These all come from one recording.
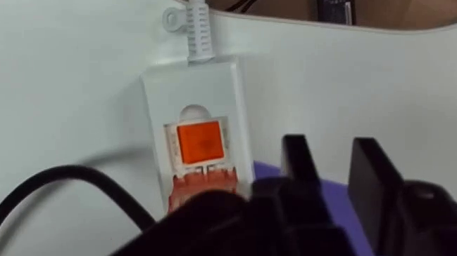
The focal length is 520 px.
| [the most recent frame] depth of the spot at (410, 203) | 0.123 m |
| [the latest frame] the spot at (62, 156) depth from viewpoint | 0.305 m |
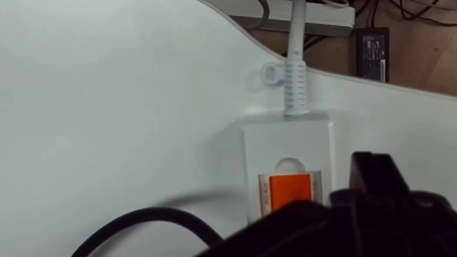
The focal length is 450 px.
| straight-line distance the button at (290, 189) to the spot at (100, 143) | 0.119 m |
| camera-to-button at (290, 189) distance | 0.234 m |
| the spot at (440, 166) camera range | 0.264 m |
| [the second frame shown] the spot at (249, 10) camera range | 0.910 m |
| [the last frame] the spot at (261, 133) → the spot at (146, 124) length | 0.079 m |
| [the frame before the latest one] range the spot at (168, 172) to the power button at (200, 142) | 0.023 m |
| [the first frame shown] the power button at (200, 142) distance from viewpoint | 0.263 m |
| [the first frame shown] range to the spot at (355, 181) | 0.168 m |
